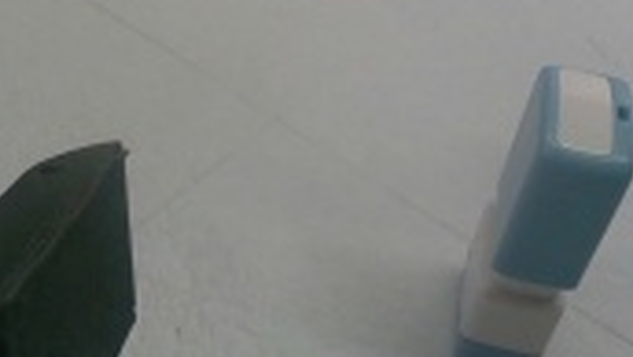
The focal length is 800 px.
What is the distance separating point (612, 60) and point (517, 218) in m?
0.12

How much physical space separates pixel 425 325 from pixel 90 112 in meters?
0.10

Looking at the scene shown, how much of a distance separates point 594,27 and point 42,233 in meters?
0.20

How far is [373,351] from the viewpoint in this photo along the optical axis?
16.0cm

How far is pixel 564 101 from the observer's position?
0.12 m

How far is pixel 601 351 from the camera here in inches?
6.36

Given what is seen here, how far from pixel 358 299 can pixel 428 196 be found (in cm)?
3.4

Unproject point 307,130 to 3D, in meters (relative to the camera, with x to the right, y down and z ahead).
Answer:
(-0.002, -0.012, 0.200)

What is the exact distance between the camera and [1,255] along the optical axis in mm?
72

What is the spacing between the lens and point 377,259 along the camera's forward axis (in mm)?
174

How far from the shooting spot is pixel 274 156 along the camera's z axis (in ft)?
0.64

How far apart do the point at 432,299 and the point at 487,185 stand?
3.6cm

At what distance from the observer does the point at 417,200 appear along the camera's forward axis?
0.611 ft

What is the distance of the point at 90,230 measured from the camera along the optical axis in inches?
3.29

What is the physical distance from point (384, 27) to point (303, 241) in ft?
0.26

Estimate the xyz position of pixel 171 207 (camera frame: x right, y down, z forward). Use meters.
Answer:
(-0.033, 0.007, 0.182)

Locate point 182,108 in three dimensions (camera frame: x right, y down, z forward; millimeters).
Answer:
(-34, -18, 204)

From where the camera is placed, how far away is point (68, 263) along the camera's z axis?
78mm
